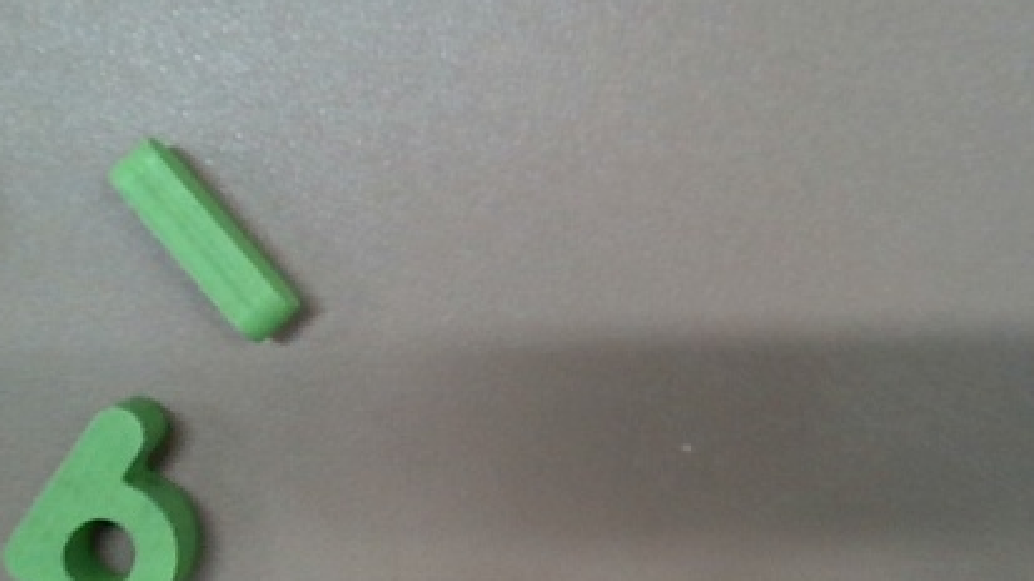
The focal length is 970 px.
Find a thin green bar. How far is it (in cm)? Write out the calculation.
Pixel: (153, 181)
Edge pixels: (130, 154), (279, 326)
Size in the image = √((279 − 130)² + (326 − 154)²) = 228 px
Physical size ≈ 3.2 cm
Distance = focal length × physical size ÷ size in the image = 970 × 3.2 ÷ 228 = 13.6 cm
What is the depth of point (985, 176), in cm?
13.6
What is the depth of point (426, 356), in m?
0.144
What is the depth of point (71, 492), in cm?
14.2
